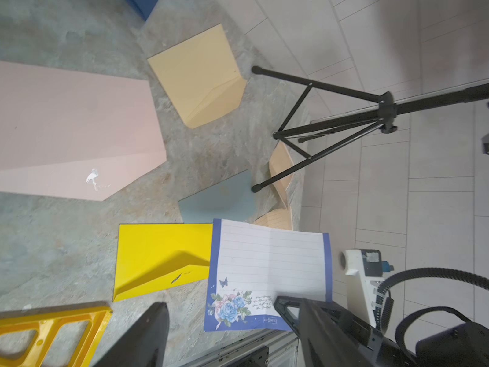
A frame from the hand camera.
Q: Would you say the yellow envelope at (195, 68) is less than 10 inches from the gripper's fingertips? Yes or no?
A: no
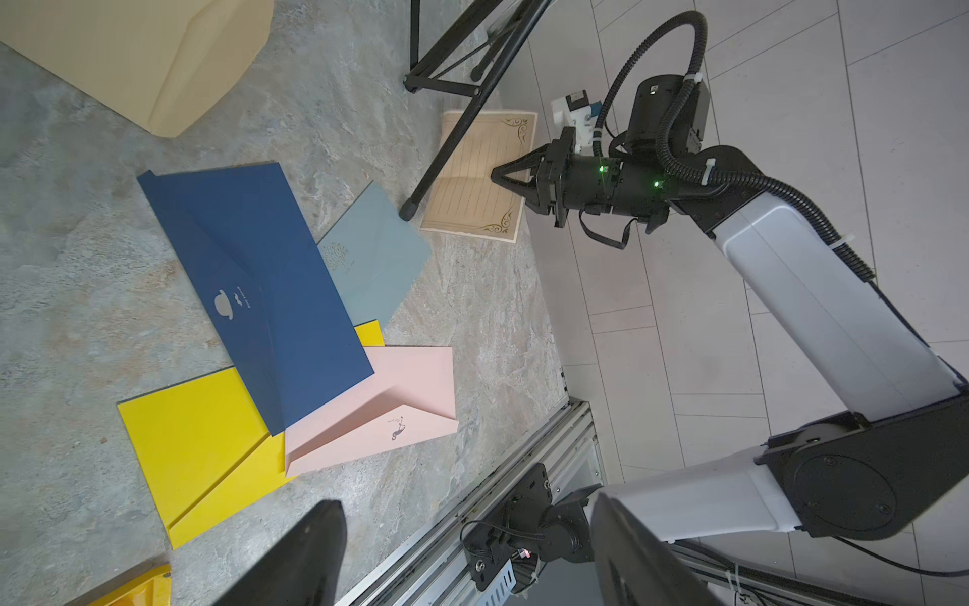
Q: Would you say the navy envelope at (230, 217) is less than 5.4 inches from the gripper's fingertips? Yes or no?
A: no
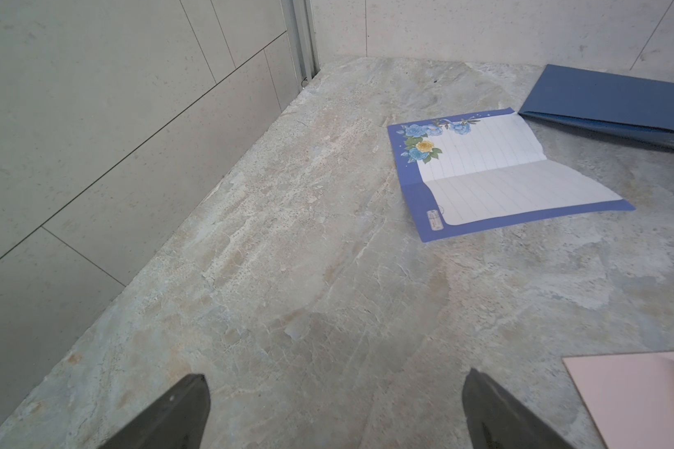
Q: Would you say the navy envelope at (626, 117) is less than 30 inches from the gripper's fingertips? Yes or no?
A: yes
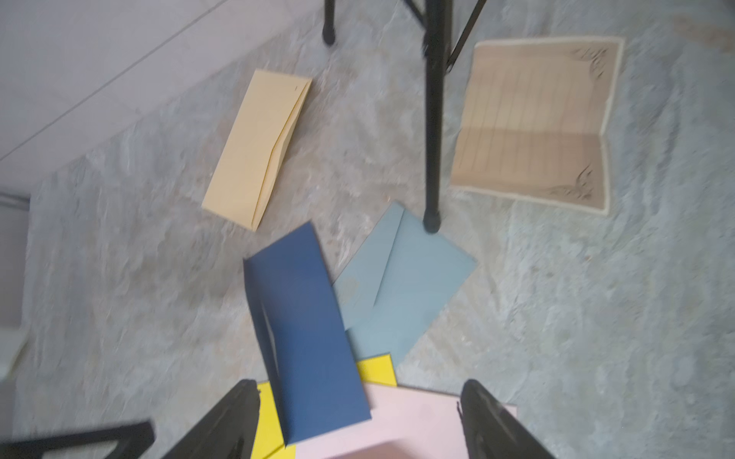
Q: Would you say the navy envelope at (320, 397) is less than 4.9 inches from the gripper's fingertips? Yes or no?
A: no
